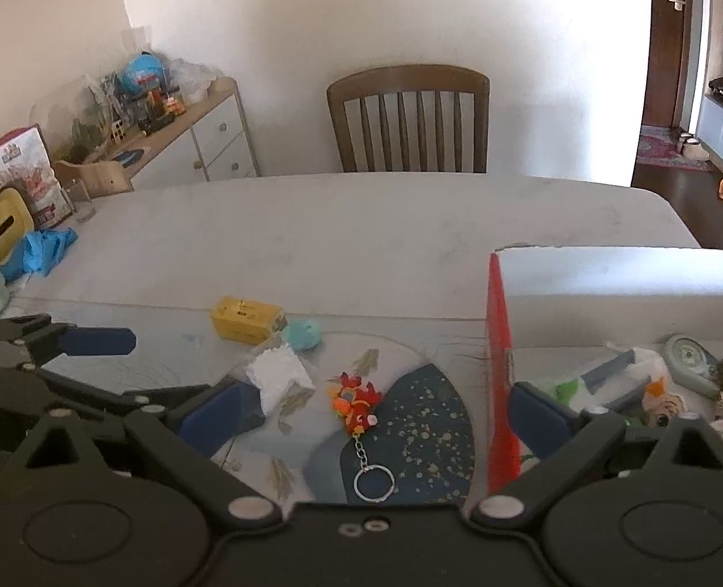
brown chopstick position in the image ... no brown chopstick visible
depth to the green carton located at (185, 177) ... not in view
the red-orange keychain toy depth estimate ... 0.337 metres
can see the wooden chair ... yes
deeper of the spot at pixel (82, 454) and the spot at pixel (125, 47) ... the spot at pixel (125, 47)
the red box located at (499, 343) z distance from camera ... 0.258 metres
farther from lens, the spot at pixel (608, 207) or the spot at pixel (288, 68) ... the spot at pixel (288, 68)
